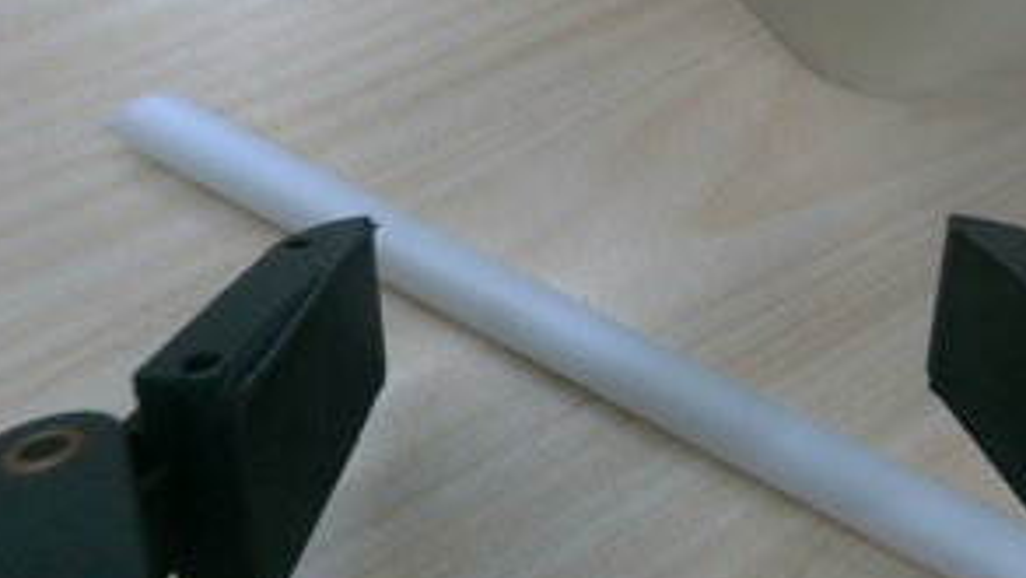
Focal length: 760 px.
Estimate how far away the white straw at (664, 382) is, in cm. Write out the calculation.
True size: about 1.2 cm
Endpoints: (645, 420), (679, 354)
Apparent size = sqrt((679 - 645)^2 + (420 - 354)^2) = 74 px
Distance from the camera = focal length * true size / apparent size = 760 * 1.2 / 74 = 12.3 cm
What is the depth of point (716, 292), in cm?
13.8
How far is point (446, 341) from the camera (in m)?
0.13
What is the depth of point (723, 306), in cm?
13.7
